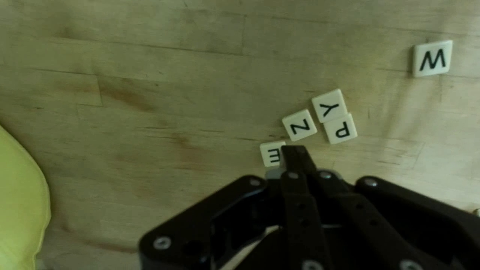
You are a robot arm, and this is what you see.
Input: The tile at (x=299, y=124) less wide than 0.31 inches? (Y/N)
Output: N
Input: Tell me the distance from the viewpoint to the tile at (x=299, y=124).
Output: Around 7.3 inches
